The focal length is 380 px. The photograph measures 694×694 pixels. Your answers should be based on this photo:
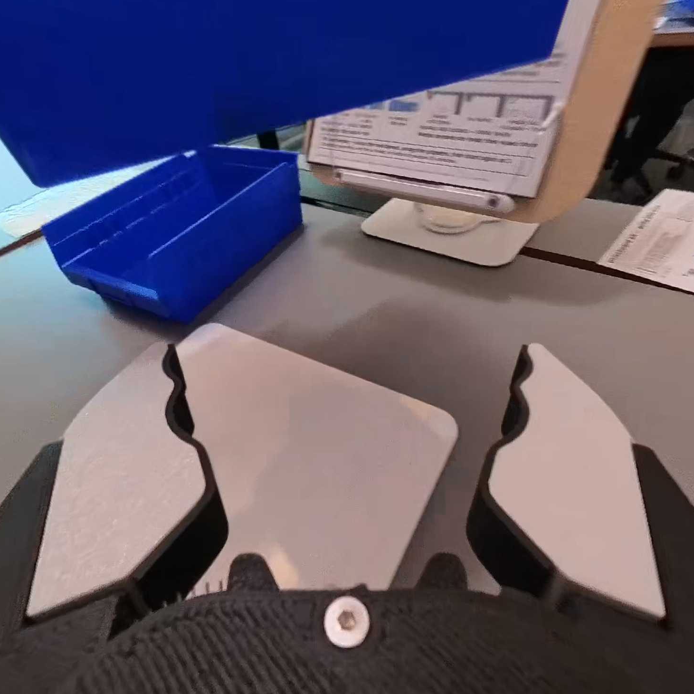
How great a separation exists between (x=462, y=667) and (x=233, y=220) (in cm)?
50.0

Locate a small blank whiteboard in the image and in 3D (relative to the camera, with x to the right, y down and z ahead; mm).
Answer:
(316,457), at (-26, 94, 322)

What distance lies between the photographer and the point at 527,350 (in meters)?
0.115

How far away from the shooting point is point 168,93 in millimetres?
125

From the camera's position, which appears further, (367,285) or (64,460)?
(367,285)

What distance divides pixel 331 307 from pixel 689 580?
1.376 feet

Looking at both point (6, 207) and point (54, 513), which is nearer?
point (54, 513)

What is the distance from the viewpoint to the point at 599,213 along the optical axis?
53.2cm

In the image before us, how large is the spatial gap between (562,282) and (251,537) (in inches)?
16.39

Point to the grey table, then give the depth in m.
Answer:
(533,318), 0.407 m

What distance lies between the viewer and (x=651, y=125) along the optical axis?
154.7cm

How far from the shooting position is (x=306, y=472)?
1.029 feet

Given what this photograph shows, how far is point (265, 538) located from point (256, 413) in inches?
4.56

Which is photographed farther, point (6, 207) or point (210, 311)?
point (6, 207)

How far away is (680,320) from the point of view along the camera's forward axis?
14.95 inches

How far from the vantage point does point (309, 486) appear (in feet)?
0.998

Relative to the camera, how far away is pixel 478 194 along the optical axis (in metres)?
0.389

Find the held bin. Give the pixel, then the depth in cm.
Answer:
(187,23), 11.7 cm

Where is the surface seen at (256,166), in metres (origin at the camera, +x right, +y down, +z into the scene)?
(-0.144, -0.286, 0.615)

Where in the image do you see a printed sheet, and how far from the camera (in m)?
(434,136), 0.412 m

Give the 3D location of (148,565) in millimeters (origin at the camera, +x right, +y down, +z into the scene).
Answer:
(-31, 34, 59)
